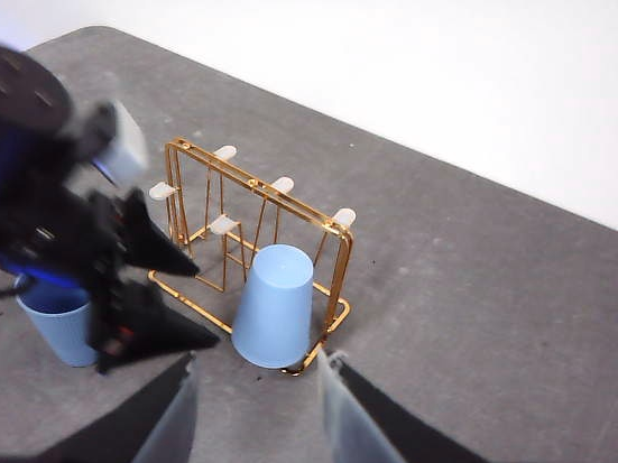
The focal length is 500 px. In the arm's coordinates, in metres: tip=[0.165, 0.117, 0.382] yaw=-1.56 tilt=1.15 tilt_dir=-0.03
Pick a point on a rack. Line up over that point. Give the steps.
Rack: pixel (197, 151)
Where the gripper would land: below the picture
Error right in the picture ≈ -0.055 m
Error up in the picture ≈ 0.383 m
Picture right, in the arm's axes = (cos(yaw), sin(yaw)) = (cos(-1.56), sin(-1.56)) = (0.011, -1.000)
Picture up, in the arm's axes = (-sin(yaw), cos(yaw)) = (1.000, 0.011)
Move = error right × picture right + error up × picture up = -0.055 × (0.011, -1.000) + 0.383 × (1.000, 0.011) = (0.382, 0.059) m
New position = tip + move = (0.165, 0.117) + (0.382, 0.059) = (0.547, 0.176) m
Distance to move = √(0.382² + 0.059²) = 0.387 m
Lined up before moving (within 0.02 m)? 0.387 ≥ 0.02, so no
